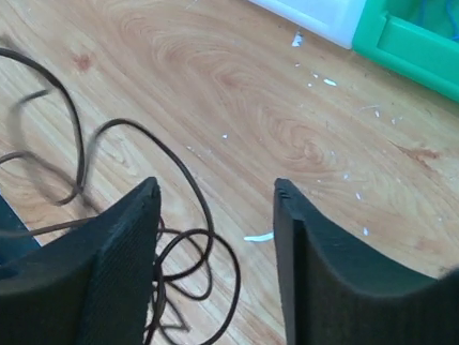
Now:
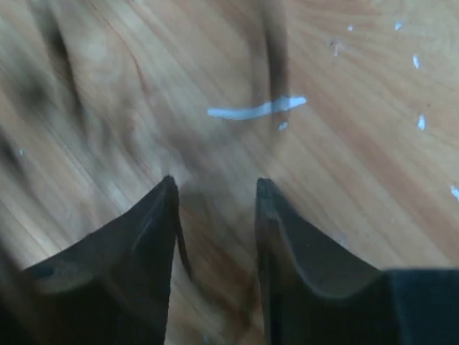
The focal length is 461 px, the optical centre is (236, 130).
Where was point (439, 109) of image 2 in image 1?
[374, 222]
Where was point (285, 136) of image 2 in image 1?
hidden
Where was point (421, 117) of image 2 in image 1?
[364, 228]
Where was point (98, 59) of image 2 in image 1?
[180, 214]
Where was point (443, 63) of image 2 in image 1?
[373, 195]
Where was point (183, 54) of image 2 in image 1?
[227, 206]
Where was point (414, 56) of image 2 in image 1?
[357, 193]
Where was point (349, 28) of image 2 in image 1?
[318, 181]
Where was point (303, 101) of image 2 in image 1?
hidden
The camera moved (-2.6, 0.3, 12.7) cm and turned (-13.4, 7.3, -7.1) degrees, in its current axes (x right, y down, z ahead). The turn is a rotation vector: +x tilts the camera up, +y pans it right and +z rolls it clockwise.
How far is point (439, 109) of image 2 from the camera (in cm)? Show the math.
Match in image 1: (374, 222)
Lens distortion: small
Without the rotation = (374, 222) rotated by (13.4, -7.3, 7.1) degrees = (304, 124)
Disparity in x = 304 - 439 = -135 px
Pixels from centre = 304 - 236 = 68 px
Depth = (focal length * move right - pixels from centre * move ahead) / disparity = (461 * (-2.6) - 68 * 12.7) / (-135) = (-1198.6 - 863.6) / (-135) = -2062.2 / (-135) = 15.3 cm
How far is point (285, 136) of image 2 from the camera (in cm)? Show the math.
Match in image 1: hidden, so can't triangulate
Estimated depth ≈ 15.6 cm
